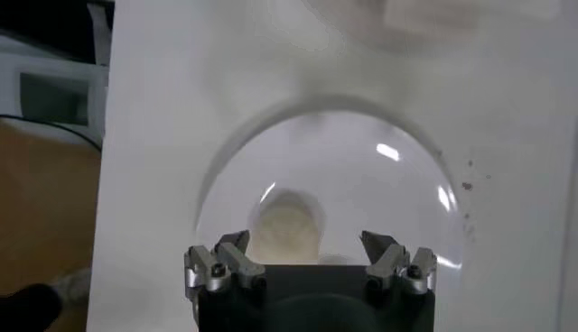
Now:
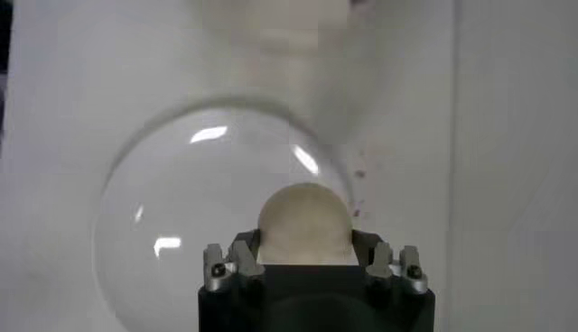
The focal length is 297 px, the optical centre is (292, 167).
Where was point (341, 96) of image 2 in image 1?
[451, 96]
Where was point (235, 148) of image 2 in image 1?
[335, 155]
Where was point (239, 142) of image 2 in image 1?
[340, 148]
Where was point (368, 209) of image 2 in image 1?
[474, 223]
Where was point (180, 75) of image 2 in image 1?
[276, 71]
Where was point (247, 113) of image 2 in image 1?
[350, 115]
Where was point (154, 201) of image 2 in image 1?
[248, 213]
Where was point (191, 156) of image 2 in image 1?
[288, 164]
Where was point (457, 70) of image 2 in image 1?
out of view
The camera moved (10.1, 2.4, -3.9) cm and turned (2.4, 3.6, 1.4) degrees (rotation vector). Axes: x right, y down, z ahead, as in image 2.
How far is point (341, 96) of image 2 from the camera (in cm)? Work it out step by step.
In image 1: (451, 96)
Lens distortion: small
Corrected for the turn = (451, 96) rotated by (-2.4, -3.6, -1.4) degrees = (425, 107)
Disparity in x = 425 - 341 = 84 px
Pixels from centre = 425 - 292 = 133 px
Depth = (focal length * move right - pixels from centre * move ahead) / disparity = (297 * 10.1 - 133 * (-3.9)) / 84 = (2999.7 - (-518.7)) / 84 = 3518.4 / 84 = 41.9 cm
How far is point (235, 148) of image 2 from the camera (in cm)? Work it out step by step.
In image 1: (335, 155)
Lens distortion: small
Corrected for the turn = (335, 155) rotated by (-2.4, -3.6, -1.4) degrees = (316, 167)
Disparity in x = 316 - 235 = 81 px
Pixels from centre = 316 - 292 = 24 px
Depth = (focal length * move right - pixels from centre * move ahead) / disparity = (297 * 10.1 - 24 * (-3.9)) / 81 = (2999.7 - (-93.6)) / 81 = 3093.3 / 81 = 38.2 cm
